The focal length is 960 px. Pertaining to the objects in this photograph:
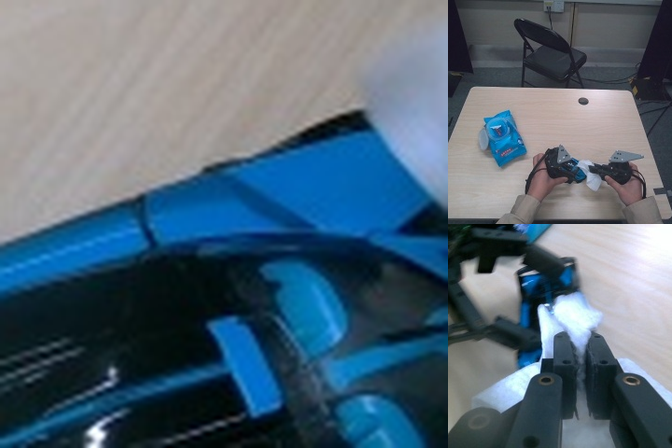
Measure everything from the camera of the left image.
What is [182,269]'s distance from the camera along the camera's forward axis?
0.336ft

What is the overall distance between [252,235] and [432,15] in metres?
0.090

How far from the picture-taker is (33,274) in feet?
0.330

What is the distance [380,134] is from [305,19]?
0.215 ft

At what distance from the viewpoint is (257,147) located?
0.162 metres

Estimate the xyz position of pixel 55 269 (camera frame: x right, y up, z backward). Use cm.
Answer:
(-1.8, -0.5, -10.2)

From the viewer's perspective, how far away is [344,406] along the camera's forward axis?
95 millimetres

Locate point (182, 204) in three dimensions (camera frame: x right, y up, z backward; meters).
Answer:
(-0.005, 0.002, -0.110)

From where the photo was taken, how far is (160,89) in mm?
167

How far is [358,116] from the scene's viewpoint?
0.123 metres

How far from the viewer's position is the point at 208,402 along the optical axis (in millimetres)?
90

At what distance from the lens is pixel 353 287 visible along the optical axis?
10.5 cm

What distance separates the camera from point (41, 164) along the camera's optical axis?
0.511 feet

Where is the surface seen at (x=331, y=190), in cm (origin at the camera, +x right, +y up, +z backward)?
(1.2, 0.4, -11.3)

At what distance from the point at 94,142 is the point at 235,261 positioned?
0.062 metres

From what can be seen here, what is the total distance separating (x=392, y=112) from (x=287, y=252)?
2.4cm

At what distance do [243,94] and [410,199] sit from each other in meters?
0.059
